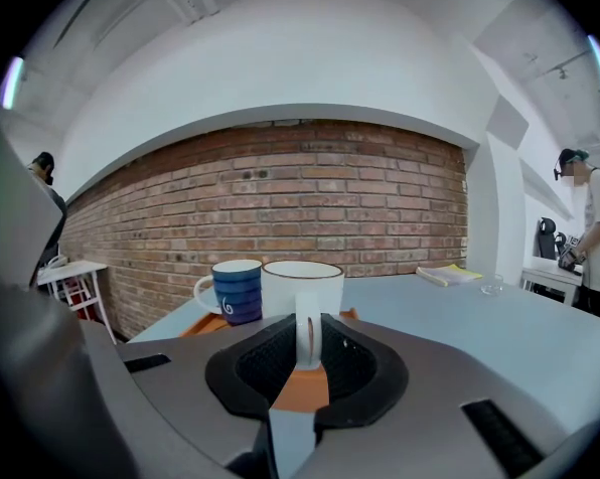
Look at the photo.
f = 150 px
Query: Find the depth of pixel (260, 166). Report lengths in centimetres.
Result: 59.4 cm
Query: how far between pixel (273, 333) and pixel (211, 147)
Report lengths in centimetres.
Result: 81.0 cm
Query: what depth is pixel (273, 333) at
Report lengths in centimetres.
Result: 7.8 cm
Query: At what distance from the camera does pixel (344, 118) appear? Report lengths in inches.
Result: 19.7 in
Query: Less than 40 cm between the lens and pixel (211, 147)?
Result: nope
